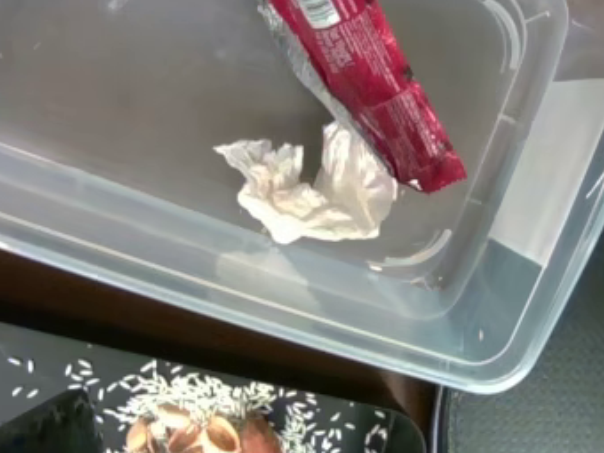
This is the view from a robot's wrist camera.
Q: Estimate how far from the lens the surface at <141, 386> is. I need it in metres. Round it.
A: 0.32 metres.
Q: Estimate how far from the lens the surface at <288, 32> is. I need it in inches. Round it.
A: 11 inches.
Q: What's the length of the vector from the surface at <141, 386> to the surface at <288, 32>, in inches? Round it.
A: 8 inches.
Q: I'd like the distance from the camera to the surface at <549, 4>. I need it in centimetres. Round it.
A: 28 centimetres.
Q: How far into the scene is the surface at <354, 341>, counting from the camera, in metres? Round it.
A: 0.24 metres.
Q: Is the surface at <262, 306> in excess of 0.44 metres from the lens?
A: No.
